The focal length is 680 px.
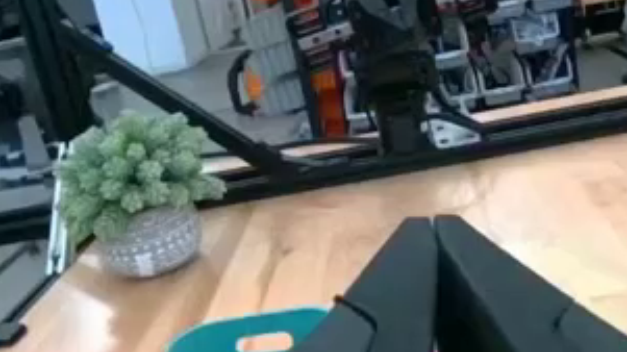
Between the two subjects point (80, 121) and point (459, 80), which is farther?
point (459, 80)

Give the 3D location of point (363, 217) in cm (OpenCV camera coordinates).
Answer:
(4.9, 3.9, 65.1)

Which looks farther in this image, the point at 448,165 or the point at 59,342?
the point at 448,165

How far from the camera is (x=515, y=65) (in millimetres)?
2239

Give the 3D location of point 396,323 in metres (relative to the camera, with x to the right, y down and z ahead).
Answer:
(0.009, 0.015, 0.069)

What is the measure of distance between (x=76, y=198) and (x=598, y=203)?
1.468 ft

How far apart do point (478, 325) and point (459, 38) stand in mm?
2302

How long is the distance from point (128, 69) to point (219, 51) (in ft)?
15.31

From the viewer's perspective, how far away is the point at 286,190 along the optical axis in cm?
76.2

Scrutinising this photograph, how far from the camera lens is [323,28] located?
0.59 meters

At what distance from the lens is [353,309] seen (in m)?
0.07

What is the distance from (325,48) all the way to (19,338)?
353 millimetres

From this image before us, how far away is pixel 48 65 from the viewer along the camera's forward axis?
72.9 centimetres

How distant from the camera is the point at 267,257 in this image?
61.9cm

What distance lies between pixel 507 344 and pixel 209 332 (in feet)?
1.17

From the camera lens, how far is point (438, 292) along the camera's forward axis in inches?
3.21

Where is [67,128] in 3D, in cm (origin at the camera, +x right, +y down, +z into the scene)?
(-26.7, -5.4, 75.2)

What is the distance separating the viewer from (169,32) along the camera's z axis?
5.22 meters

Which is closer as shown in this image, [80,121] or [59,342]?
[59,342]

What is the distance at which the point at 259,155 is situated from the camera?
29.94 inches

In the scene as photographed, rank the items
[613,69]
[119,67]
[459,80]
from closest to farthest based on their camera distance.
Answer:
[119,67], [459,80], [613,69]

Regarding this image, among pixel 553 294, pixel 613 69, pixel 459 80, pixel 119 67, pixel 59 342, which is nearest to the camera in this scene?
pixel 553 294

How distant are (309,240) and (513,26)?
1.76m
